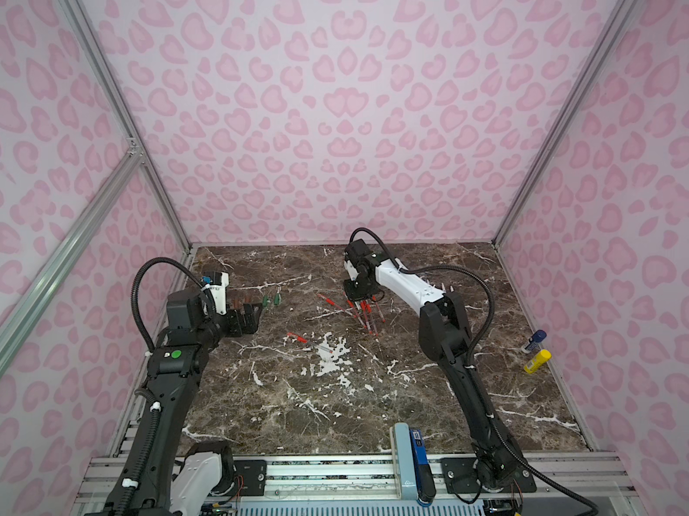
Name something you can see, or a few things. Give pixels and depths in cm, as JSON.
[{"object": "aluminium frame diagonal bar", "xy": [122, 175], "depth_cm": 85.4}, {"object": "red pen lying alone", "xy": [290, 334], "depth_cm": 99.0}]
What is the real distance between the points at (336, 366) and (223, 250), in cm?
61.6
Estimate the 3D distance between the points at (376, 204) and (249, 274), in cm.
51.0
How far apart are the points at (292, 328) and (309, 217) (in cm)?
41.7
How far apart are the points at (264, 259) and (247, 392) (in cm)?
48.5
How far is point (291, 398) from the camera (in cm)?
86.8
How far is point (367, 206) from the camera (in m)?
1.15
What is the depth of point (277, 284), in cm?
111.3
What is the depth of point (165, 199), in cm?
107.9
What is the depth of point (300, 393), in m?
0.88
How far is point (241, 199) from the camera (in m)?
1.12
